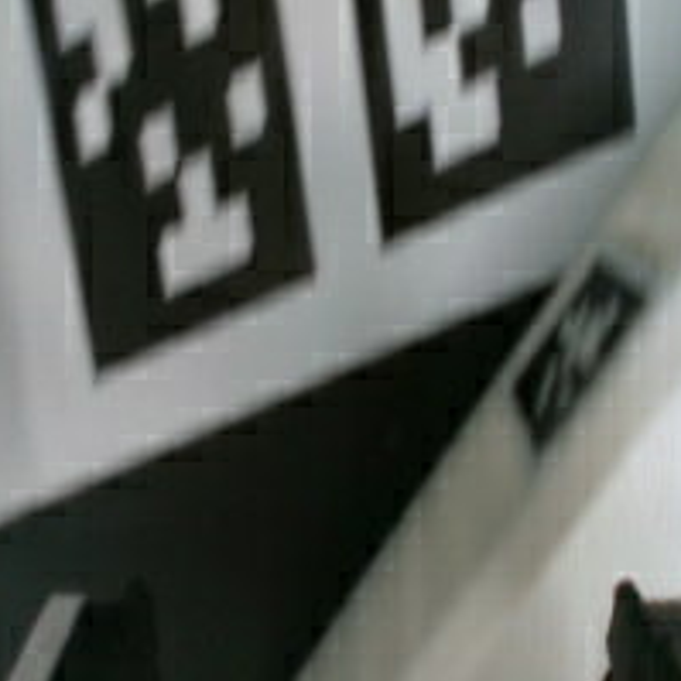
Q1. The point at (361,477) and the point at (145,357): distance, in centimetres? Return JSON.
A1. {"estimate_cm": 4.8}

Q2. Find the depth of the point at (614,542). Use centimetres. Return JSON.
A2. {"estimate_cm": 11.3}

Q3. distance camera the point at (586,388)
Use centimetres. Return JSON.
A3. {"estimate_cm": 8.2}

Q4. Need the closer of the point at (624,436) and the point at (114,429) to the camera. Return JSON.
A4. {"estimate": "point at (624,436)"}

Q5. Tell me the distance from the viewpoint to the point at (361,477). Use centimetres. Return JSON.
A5. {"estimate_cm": 11.5}

